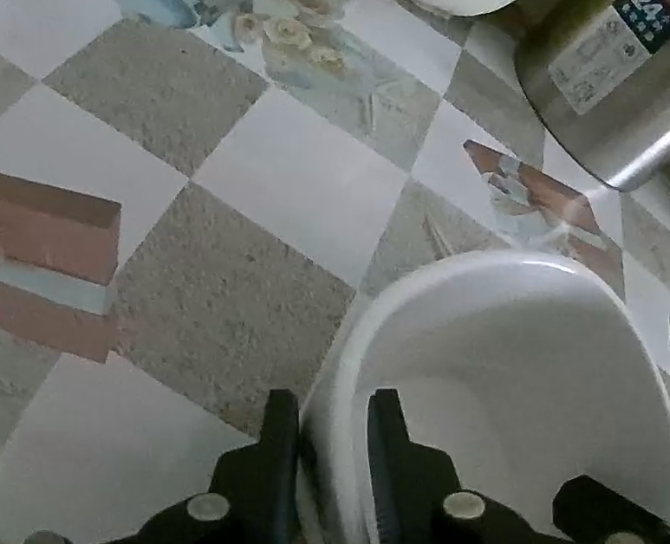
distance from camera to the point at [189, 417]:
5 inches
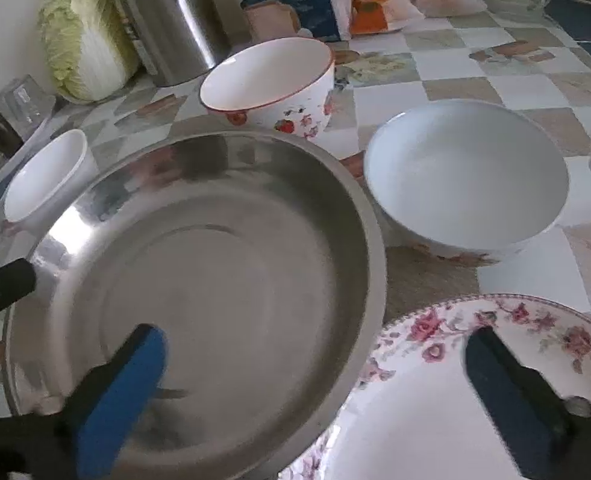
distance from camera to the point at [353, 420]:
6 inches
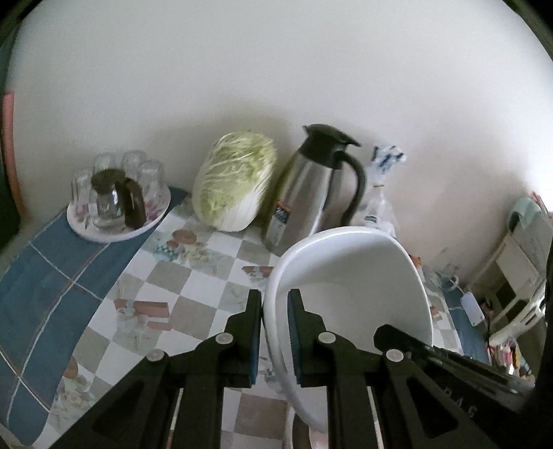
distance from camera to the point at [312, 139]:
15 inches
